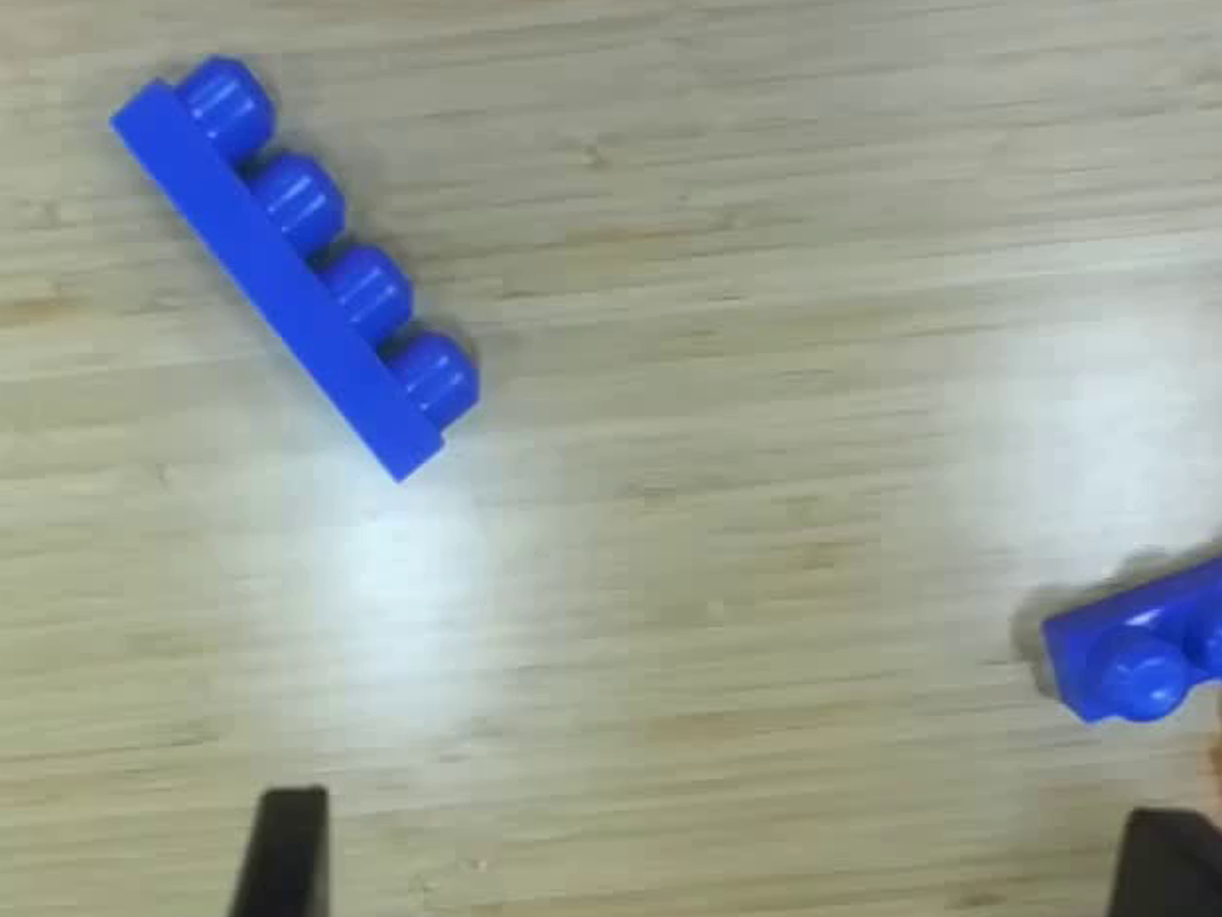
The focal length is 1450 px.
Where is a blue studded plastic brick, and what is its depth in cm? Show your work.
Position in the image: (265, 208)
Edge pixels: (170, 85), (441, 439)
Size in pixels = √((441 - 170)² + (439 - 85)²) = 446 px
True size ≈ 12.1 cm
Distance from the camera = focal length · true size / size in pixels = 1450 · 12.1 / 446 = 39.3 cm
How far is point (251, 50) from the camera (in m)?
0.415
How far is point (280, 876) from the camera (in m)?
0.137
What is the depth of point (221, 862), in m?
0.497
